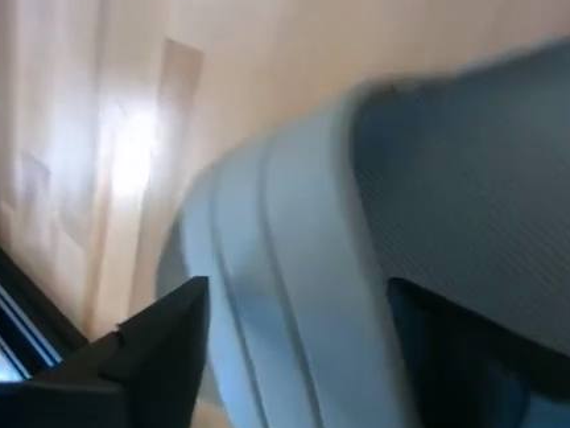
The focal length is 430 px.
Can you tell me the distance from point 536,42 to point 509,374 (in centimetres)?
8.7

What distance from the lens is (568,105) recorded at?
0.306 feet

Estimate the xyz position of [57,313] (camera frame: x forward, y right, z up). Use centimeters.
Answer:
(26.6, -14.8, -6.5)

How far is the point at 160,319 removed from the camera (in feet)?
0.254

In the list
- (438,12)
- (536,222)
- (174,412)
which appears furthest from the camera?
(438,12)

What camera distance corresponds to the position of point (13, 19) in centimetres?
23.5

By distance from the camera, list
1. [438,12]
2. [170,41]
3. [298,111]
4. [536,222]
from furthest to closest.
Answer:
[170,41], [298,111], [438,12], [536,222]

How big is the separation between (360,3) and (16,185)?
0.243m

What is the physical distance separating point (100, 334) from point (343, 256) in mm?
216

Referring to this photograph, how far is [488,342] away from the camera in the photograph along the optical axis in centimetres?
7.2

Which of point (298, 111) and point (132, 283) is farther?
point (132, 283)

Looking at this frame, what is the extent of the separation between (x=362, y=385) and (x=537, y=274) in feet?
0.178

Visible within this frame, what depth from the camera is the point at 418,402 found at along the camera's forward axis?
0.090 metres

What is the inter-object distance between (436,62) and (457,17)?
12 mm

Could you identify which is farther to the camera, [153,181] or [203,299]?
[153,181]

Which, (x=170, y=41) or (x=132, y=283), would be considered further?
(x=132, y=283)

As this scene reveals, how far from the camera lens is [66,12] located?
20.9cm

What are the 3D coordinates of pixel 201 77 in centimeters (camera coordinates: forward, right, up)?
(17.0, -3.4, 5.5)

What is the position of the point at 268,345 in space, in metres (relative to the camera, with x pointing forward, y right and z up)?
(0.092, -0.004, -0.029)

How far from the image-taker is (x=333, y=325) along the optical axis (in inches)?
3.03

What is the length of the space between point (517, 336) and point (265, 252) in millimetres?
47

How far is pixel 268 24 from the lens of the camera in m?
0.150

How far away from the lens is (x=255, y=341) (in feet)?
0.315
